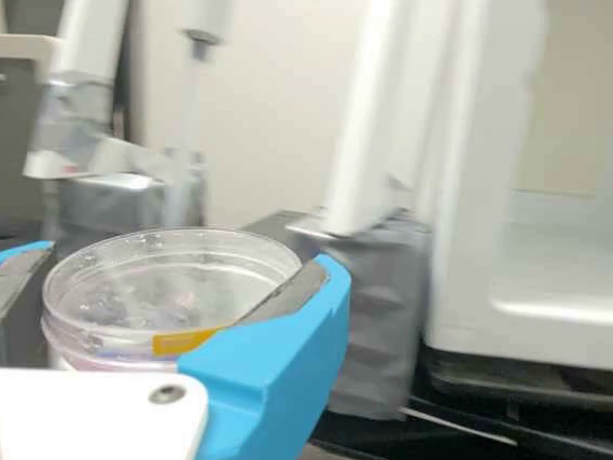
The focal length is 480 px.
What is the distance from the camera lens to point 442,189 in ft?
0.984

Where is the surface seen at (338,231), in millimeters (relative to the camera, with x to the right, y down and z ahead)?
(19, 1, 288)

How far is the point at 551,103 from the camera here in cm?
49.6

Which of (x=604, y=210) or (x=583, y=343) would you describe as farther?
(x=604, y=210)

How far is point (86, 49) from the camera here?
412mm

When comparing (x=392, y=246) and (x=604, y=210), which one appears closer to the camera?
(x=392, y=246)

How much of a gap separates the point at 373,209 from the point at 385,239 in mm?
21

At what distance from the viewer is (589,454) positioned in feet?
0.965

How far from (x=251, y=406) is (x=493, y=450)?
0.995 ft

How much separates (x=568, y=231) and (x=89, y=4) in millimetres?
509

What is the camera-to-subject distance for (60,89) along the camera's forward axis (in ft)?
1.311

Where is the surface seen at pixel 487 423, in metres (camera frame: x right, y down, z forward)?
(0.116, 0.125, 0.313)

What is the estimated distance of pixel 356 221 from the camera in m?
0.286

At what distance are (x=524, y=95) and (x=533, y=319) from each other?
141mm

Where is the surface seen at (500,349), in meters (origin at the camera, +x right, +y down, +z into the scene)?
(0.127, 0.078, 0.318)

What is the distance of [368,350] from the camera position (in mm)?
316

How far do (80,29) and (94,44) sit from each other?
17mm

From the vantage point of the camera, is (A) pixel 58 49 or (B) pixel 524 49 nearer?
(B) pixel 524 49

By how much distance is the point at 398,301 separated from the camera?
307mm

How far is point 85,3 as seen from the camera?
0.403m
